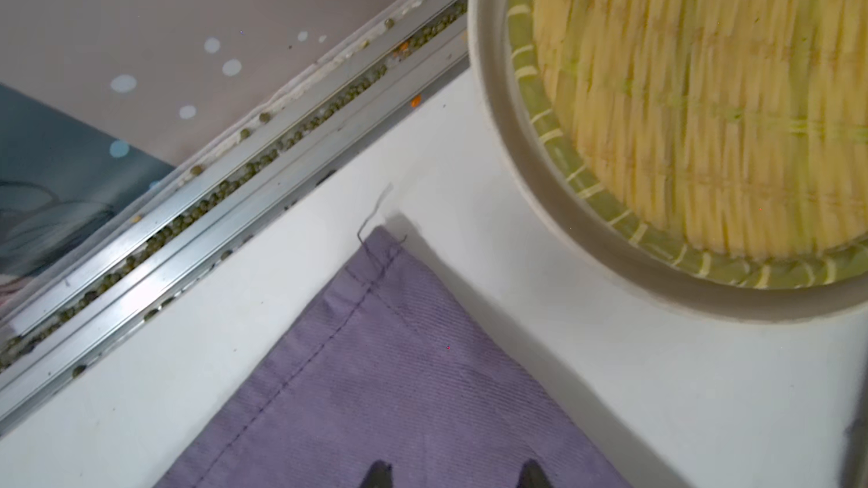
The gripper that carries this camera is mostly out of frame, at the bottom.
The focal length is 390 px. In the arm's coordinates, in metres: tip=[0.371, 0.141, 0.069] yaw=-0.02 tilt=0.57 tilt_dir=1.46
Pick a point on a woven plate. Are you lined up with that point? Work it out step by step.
Woven plate: pixel (763, 71)
Where the gripper would land: (444, 410)
Gap right in the picture ≈ 0.124 m
Gap up in the picture ≈ 0.121 m
Picture right, in the arm's axes = (cos(yaw), sin(yaw)) = (cos(-0.02), sin(-0.02)) = (1.000, -0.020)
Picture up, in the arm's axes = (-sin(yaw), cos(yaw)) = (0.020, 1.000)
Move = gap right × picture right + gap up × picture up = 0.124 × (1.000, -0.020) + 0.121 × (0.020, 1.000) = (0.126, 0.119) m
Goal = tip + move = (0.371, 0.141) + (0.126, 0.119) = (0.497, 0.260) m
Distance to move = √(0.126² + 0.119²) = 0.173 m
Lined up (within 0.02 m)? 0.173 ≥ 0.02, so no
